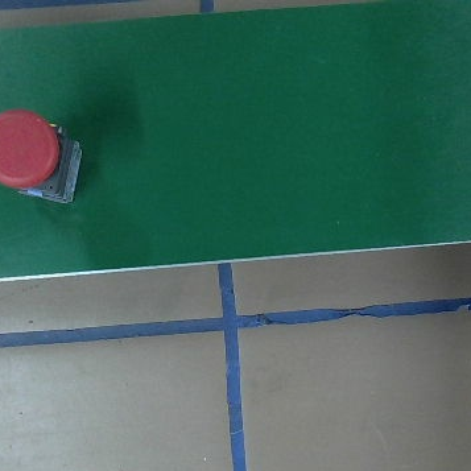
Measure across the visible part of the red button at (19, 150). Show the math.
Actual span ~ 3.9 cm
Edges: (19, 110), (19, 188)
Span in the image = 188 - 110 = 78 px
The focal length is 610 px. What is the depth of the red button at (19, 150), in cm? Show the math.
Distance = focal length * actual span / span in the image = 610 * 3.9 / 78 = 30.5 cm
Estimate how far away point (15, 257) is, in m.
0.379
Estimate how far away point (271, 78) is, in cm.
37.4
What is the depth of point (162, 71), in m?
0.372
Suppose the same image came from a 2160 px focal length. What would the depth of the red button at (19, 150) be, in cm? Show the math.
Distance = focal length * actual span / span in the image = 2160 * 3.9 / 78 = 108.0 cm
